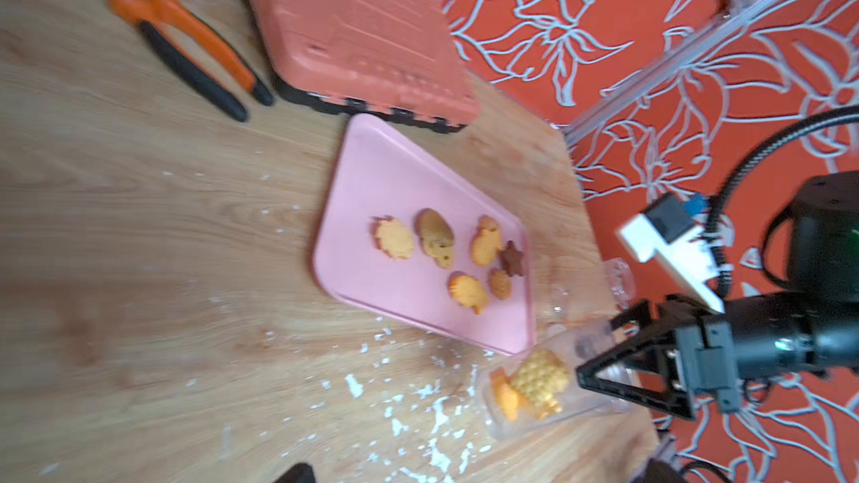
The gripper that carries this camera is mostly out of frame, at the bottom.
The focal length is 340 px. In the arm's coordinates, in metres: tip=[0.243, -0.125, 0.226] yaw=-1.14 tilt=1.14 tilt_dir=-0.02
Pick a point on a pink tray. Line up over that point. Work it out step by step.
Pink tray: pixel (385, 169)
Where the gripper would land: (266, 480)
Offset right in the image ≈ 0.046 m
Offset up in the image ≈ 0.300 m
Image right, in the arm's axes = (cos(yaw), sin(yaw)) = (cos(-1.14), sin(-1.14)) = (0.418, -0.909)
Image up, in the arm's axes = (-sin(yaw), cos(yaw)) = (0.909, 0.418)
Move = offset right · image right + offset up · image up = 0.046 · (0.418, -0.909) + 0.300 · (0.909, 0.418) = (0.292, 0.084) m
New position = tip + move = (0.243, -0.125) + (0.292, 0.084) = (0.535, -0.041) m
Distance to move = √(0.292² + 0.084²) = 0.304 m
Lined up before moving (within 0.02 m)? 0.304 ≥ 0.02, so no
